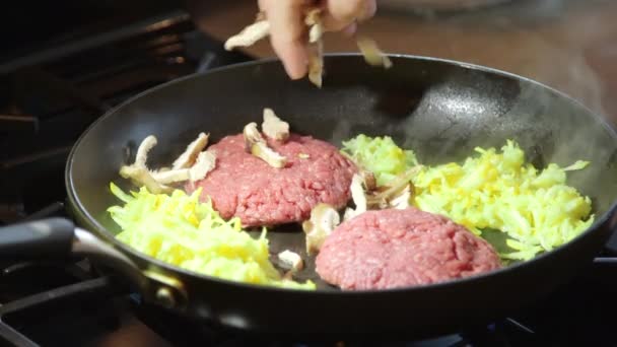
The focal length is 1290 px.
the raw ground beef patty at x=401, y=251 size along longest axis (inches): 4
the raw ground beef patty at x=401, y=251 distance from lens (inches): 28
